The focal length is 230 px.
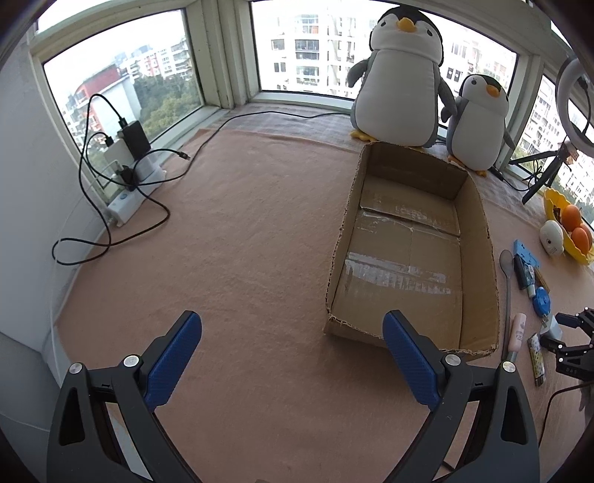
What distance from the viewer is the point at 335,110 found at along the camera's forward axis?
479 millimetres

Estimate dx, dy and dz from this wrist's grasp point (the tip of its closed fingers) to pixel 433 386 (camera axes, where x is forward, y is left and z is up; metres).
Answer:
(-0.073, -0.048, -0.013)

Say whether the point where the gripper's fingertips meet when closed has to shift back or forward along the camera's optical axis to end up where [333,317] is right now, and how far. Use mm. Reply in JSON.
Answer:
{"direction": "forward", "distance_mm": 21}

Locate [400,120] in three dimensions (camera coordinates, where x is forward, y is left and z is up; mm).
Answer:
(336, -195, 231)

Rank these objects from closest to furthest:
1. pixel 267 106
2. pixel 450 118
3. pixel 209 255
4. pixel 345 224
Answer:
pixel 345 224 → pixel 209 255 → pixel 450 118 → pixel 267 106

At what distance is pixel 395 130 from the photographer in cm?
35.5

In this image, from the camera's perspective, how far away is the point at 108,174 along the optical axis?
0.915ft

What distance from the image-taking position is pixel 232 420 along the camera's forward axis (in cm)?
16.3

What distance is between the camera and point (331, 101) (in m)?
0.481

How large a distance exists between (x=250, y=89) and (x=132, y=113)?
321 mm

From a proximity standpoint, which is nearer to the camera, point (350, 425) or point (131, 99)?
point (350, 425)

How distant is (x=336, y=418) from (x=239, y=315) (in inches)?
5.57

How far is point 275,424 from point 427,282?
218 millimetres

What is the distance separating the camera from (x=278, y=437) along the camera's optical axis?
6.06 inches

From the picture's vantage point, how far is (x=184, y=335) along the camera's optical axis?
88 millimetres

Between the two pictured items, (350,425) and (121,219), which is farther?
(121,219)

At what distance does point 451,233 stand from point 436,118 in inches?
9.49

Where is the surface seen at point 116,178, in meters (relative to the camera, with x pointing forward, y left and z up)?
(0.287, 0.297, 0.116)

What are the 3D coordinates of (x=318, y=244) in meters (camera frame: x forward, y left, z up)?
(0.268, -0.029, 0.004)

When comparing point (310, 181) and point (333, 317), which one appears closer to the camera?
point (333, 317)

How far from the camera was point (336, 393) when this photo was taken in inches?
6.97

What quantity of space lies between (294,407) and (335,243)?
0.185 metres

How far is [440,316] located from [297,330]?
0.509ft

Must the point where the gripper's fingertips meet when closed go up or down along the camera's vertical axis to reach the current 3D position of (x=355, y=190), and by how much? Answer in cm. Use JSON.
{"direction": "up", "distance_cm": 9.8}

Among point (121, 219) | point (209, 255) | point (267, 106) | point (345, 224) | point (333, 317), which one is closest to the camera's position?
point (333, 317)

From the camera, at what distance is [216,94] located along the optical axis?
1.579ft

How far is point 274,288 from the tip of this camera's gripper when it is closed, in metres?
0.111
